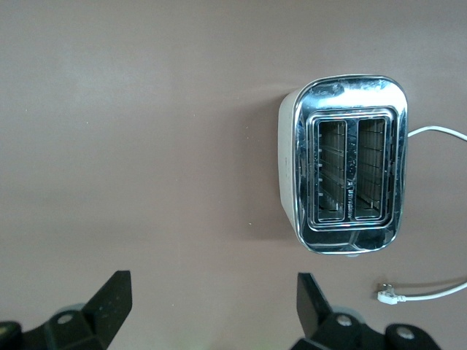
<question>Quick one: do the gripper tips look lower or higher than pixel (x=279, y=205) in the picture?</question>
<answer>lower</answer>
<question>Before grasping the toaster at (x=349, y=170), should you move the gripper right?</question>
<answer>yes</answer>
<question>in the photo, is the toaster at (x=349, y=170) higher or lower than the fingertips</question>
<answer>higher</answer>
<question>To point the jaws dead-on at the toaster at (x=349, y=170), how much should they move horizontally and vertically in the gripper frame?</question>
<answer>right: 16.7 centimeters; up: 4.1 centimeters</answer>
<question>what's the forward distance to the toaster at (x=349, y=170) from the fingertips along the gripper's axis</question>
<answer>22.0 centimeters</answer>
